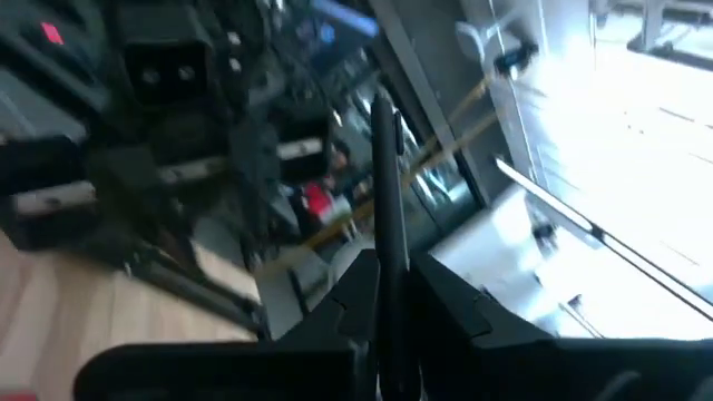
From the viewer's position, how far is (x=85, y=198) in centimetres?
19.0

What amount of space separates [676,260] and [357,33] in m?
3.829

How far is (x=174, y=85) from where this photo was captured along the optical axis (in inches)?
7.37

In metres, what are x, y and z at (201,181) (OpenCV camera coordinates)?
(-0.103, -0.013, 0.228)

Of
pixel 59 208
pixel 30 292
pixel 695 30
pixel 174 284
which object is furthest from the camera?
pixel 695 30

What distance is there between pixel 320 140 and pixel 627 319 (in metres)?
4.672

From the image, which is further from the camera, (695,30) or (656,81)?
(656,81)

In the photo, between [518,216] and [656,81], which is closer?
[656,81]

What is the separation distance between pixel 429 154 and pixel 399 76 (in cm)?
98.5

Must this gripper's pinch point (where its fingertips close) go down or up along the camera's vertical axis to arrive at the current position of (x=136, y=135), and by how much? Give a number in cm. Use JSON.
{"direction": "up", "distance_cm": 5.5}

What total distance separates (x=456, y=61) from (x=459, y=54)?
89 millimetres

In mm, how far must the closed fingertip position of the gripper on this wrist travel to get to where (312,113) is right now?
165

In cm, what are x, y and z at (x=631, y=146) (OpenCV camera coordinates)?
(230.3, -46.8, 306.9)

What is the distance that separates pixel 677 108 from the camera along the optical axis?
252.8 centimetres

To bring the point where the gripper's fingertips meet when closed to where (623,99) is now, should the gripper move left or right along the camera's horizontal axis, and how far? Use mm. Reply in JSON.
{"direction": "right", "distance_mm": 2077}

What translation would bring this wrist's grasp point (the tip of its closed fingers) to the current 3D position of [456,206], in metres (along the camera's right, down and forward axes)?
(1.199, 0.056, 4.582)

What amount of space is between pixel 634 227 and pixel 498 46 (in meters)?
2.289

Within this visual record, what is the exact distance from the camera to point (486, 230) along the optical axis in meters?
4.617

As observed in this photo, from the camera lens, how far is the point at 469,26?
388.1 cm

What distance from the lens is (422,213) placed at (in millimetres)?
4686

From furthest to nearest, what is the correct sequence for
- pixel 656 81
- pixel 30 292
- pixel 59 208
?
pixel 656 81, pixel 30 292, pixel 59 208

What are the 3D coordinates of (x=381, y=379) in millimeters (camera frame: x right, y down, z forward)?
(4, 40, 80)

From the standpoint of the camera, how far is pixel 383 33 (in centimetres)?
391.9

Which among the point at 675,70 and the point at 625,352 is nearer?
the point at 625,352

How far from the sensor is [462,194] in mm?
4656

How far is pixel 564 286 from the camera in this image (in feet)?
14.144

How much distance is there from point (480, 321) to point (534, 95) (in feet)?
13.650
